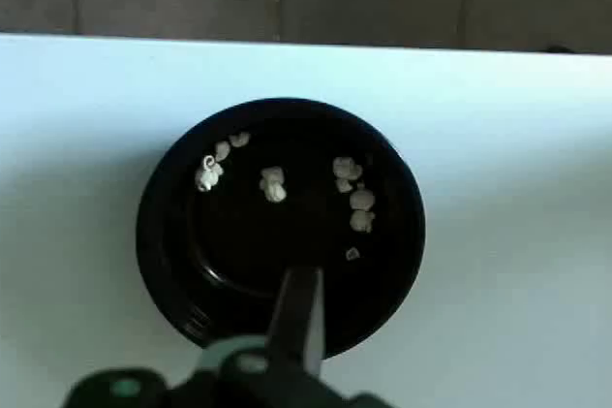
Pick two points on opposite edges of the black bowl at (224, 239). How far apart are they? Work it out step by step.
True size ~ 17.6 cm
Edges: (138, 214), (423, 234)
Size in the image = sqrt((423 - 138)**2 + (234 - 214)**2) = 286 px
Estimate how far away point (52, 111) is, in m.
0.441
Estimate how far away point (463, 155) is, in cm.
50.3
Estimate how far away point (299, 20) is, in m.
1.137
